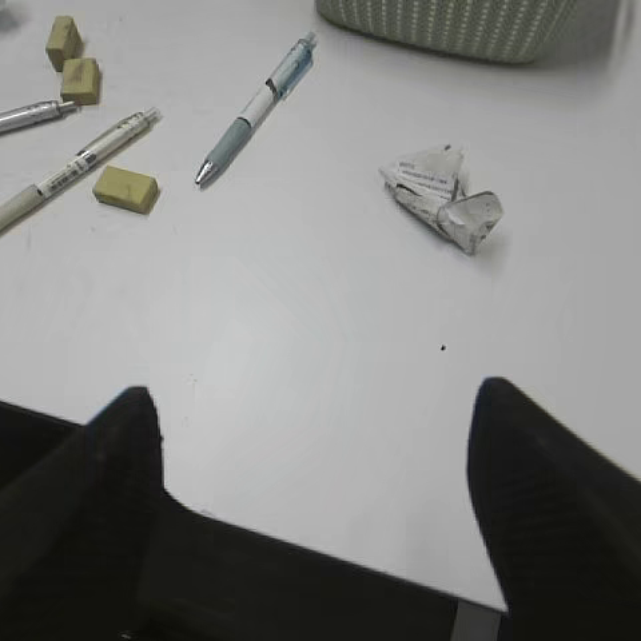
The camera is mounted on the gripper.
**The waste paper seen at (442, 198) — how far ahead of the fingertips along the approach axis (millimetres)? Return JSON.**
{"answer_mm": 269}

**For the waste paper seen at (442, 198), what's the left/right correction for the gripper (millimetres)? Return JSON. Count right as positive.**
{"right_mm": 78}

